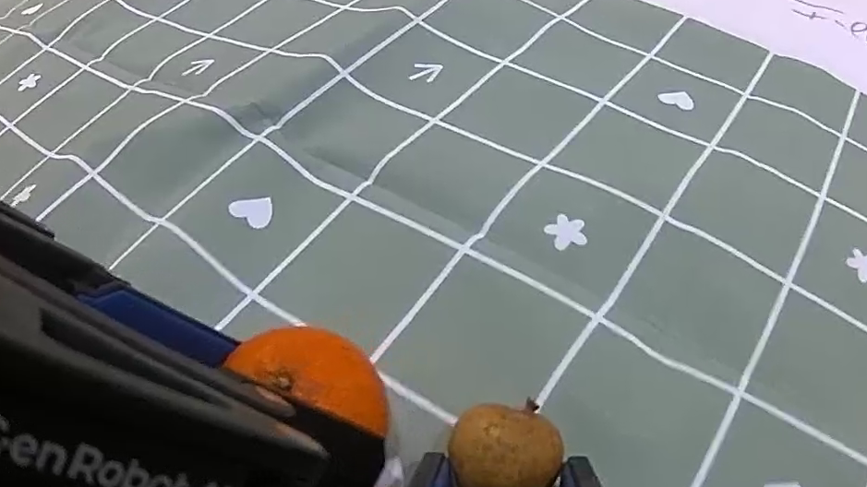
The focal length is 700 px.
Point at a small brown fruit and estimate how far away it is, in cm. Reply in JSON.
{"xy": [505, 451], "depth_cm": 13.9}
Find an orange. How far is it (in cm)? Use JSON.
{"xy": [315, 368], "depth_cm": 15.3}
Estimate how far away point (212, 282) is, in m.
0.207
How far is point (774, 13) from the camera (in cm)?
33.5
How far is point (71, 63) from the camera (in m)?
0.285
